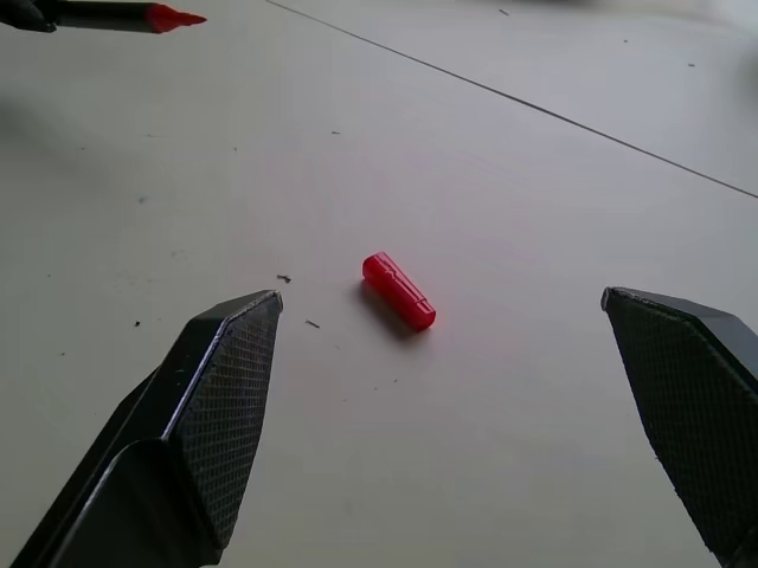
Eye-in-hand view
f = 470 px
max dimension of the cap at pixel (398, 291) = 35 mm.
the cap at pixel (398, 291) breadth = 12 mm.
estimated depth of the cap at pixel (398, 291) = 168 mm.
